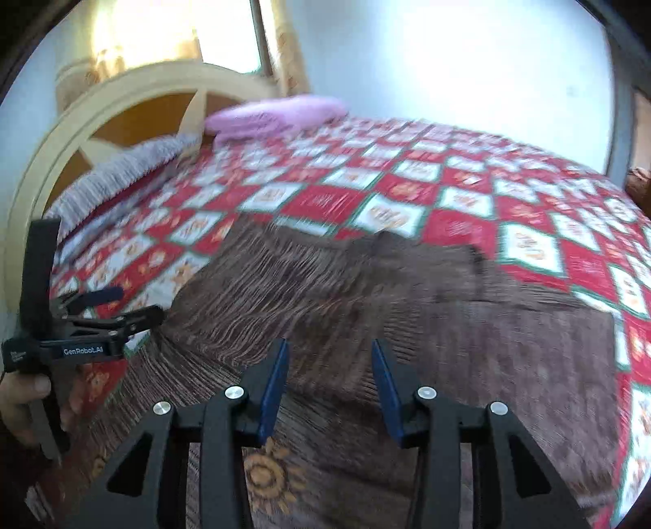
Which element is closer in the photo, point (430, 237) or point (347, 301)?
point (347, 301)

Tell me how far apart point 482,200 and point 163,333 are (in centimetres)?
45.1

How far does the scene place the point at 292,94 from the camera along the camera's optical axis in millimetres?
1267

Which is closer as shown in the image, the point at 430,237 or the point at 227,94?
the point at 430,237

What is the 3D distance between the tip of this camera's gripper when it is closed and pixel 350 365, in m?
0.043

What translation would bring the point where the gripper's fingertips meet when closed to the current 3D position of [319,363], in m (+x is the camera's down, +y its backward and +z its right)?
(0.021, -0.037, -0.006)

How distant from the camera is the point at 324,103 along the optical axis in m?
0.934

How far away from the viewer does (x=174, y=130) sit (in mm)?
829

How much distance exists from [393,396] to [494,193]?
0.408 m

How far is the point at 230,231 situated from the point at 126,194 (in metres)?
0.525

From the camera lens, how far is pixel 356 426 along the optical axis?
0.430 ft

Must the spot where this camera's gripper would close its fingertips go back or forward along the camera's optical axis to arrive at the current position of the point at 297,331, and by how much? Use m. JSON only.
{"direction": "forward", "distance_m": 0.059}

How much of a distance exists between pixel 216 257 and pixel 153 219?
32.3 centimetres

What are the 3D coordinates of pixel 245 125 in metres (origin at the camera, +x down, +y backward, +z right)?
(-0.621, -0.831, -0.328)

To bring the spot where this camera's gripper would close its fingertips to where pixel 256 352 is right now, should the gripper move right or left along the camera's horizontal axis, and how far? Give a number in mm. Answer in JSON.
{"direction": "left", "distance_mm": 54}

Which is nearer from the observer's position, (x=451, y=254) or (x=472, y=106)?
(x=451, y=254)

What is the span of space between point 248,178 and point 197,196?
12.1 cm

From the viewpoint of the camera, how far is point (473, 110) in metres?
1.257

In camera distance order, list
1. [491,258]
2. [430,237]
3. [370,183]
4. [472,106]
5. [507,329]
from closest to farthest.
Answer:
1. [507,329]
2. [491,258]
3. [430,237]
4. [370,183]
5. [472,106]

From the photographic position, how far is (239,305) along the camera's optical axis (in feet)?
0.697

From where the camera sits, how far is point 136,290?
0.263 metres

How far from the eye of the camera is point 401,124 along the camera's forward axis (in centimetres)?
83.4

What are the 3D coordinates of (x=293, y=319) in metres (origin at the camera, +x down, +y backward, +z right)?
(0.032, -0.198, -0.027)

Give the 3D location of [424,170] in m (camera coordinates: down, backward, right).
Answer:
(-0.209, -0.418, 0.185)

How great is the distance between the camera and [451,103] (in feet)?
4.290

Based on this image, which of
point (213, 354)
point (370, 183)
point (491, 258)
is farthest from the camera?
point (370, 183)
